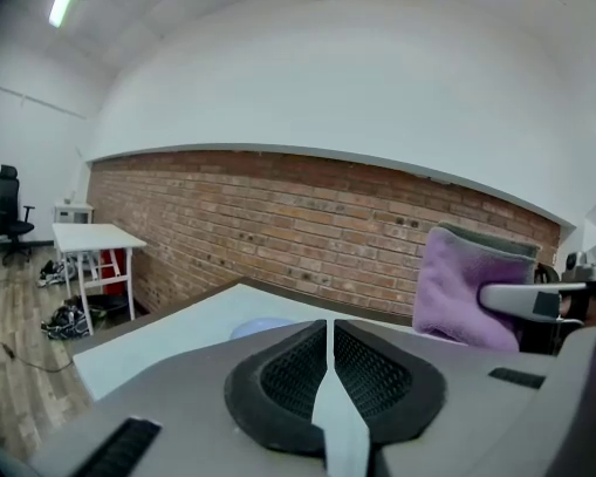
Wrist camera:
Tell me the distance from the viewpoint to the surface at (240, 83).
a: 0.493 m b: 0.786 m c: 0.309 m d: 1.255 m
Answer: b: 0.786 m
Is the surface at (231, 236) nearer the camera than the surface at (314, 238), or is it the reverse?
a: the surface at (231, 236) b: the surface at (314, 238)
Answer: b: the surface at (314, 238)
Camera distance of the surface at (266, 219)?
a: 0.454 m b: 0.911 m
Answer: b: 0.911 m
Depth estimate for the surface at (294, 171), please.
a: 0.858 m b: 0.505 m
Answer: a: 0.858 m
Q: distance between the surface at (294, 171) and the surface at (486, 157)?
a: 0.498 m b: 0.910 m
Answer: b: 0.910 m
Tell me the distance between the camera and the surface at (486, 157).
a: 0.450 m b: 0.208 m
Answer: a: 0.450 m
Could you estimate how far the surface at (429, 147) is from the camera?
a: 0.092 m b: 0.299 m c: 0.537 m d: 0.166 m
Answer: c: 0.537 m
